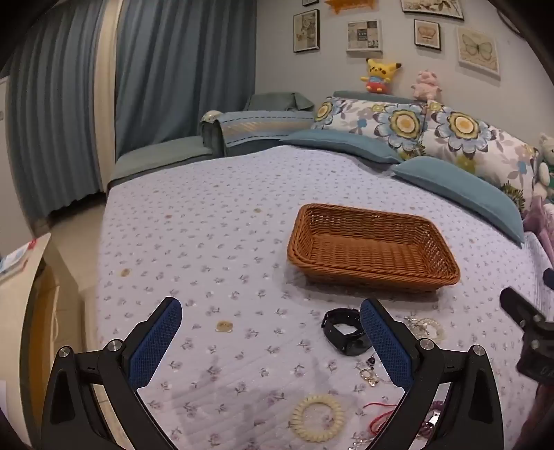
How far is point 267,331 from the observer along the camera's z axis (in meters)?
0.249

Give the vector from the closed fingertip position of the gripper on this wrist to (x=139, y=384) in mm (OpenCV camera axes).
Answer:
(-52, 23, -74)

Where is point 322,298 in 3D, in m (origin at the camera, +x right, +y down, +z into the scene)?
(0.073, 0.091, 0.302)

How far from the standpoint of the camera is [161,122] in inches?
68.06

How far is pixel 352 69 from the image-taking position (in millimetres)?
1118

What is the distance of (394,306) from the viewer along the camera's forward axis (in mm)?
279

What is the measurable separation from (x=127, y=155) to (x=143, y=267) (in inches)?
64.64

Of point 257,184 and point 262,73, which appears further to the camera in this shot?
point 262,73

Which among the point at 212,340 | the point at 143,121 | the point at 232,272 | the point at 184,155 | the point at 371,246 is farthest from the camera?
the point at 143,121

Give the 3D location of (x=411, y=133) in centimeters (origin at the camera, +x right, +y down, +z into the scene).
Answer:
(68.6, -51.6, 80.6)

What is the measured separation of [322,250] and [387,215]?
6.24 inches

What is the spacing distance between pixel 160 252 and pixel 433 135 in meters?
1.147

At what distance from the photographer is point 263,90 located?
6.400ft

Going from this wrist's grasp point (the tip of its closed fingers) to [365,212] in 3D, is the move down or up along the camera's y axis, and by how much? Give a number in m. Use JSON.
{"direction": "up", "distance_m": 0.086}

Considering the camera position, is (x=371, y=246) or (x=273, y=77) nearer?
(x=371, y=246)

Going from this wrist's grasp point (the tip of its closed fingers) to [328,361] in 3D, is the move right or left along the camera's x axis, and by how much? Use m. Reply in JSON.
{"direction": "right", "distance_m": 0.065}

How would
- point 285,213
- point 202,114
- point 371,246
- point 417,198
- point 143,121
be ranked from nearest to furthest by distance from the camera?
1. point 371,246
2. point 285,213
3. point 417,198
4. point 143,121
5. point 202,114

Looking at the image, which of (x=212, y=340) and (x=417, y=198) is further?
(x=417, y=198)

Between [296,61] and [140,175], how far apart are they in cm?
164.9

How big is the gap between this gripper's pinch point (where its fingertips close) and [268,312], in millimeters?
160

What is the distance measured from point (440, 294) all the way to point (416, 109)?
101.0cm

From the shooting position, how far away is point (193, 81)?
5.414ft

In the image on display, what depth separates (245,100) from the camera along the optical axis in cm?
207.4

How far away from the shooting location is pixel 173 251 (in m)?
0.378

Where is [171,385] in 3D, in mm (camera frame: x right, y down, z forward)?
(-112, 163, 174)

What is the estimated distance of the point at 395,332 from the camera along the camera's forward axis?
0.074m

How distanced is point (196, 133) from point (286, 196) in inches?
75.08
